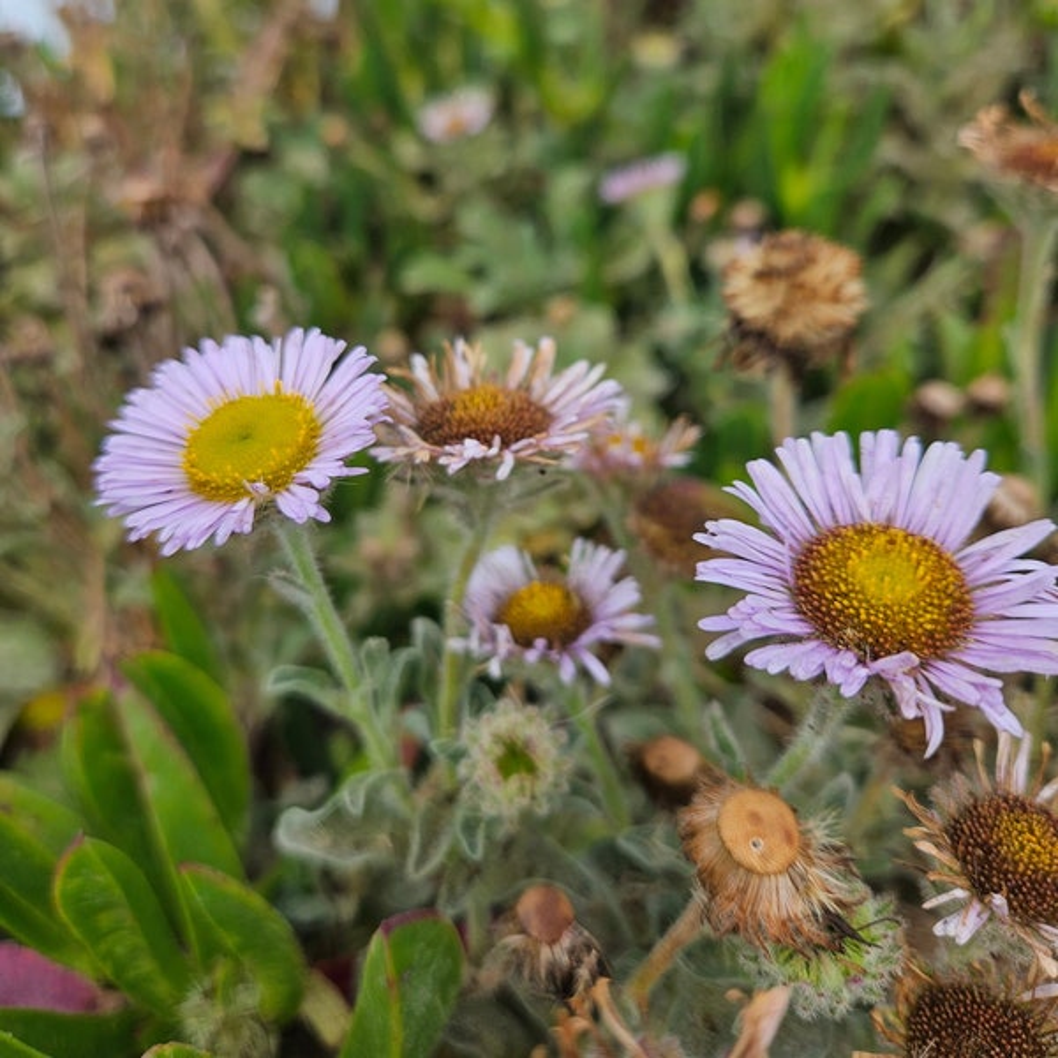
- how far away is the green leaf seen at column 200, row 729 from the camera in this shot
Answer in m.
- Approximately 0.244 meters
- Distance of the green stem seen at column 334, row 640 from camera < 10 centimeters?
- No
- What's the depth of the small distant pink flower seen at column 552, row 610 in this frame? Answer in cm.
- Approximately 20.9 centimeters
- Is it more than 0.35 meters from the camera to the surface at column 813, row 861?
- No
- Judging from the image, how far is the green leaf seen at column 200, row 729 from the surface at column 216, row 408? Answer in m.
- Approximately 0.063 meters
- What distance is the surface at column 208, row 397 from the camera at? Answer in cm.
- Approximately 20.5 centimeters
